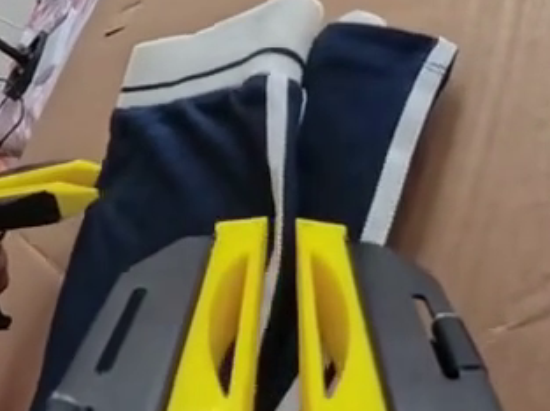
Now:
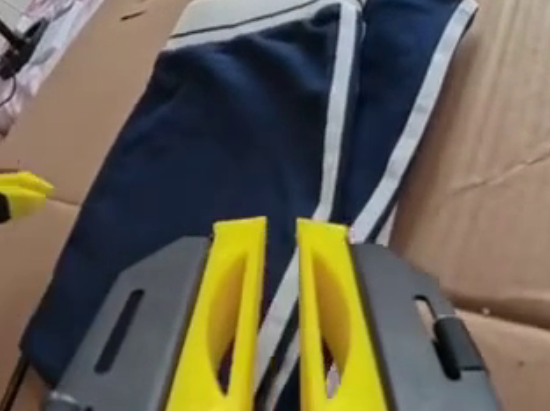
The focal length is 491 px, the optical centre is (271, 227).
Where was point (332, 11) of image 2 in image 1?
[259, 85]
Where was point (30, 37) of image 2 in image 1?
[33, 52]
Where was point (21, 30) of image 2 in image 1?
[25, 45]
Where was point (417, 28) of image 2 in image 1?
[368, 104]
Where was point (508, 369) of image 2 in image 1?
out of view
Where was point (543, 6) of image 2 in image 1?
out of view
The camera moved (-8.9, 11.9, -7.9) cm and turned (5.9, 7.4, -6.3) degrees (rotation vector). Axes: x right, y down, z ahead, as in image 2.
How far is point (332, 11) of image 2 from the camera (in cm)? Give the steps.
Match in image 1: (259, 85)
Lens distortion: too large to triangulate
Depth ≈ 38.5 cm
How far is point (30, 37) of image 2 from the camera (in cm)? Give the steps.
Match in image 1: (33, 52)
Lens distortion: too large to triangulate
Depth ≈ 144.6 cm
